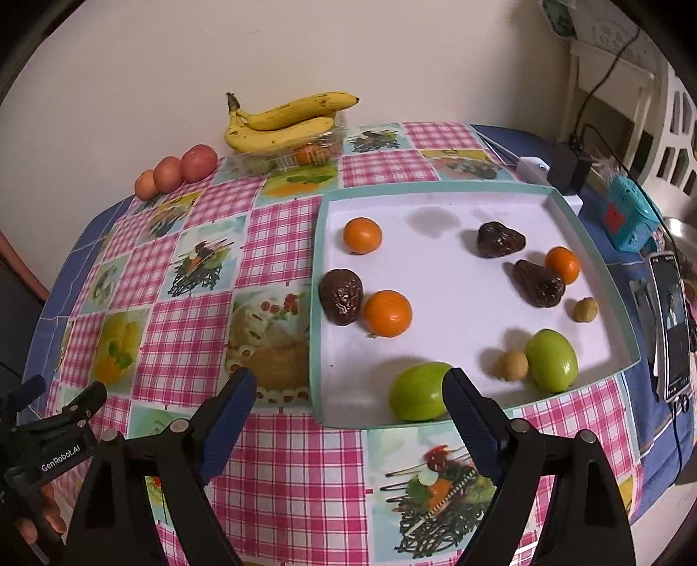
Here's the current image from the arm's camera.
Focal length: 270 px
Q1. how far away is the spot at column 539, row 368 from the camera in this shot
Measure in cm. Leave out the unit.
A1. 15.3

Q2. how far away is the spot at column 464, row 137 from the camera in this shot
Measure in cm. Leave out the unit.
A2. 38.2

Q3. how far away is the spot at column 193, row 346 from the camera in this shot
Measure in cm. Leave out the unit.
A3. 23.3

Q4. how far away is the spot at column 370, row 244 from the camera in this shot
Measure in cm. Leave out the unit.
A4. 23.5

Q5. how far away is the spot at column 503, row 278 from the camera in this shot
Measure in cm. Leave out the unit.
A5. 21.8

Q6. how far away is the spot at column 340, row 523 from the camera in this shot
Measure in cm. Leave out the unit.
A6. 13.6

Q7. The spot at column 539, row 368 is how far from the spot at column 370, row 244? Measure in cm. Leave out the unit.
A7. 17.6

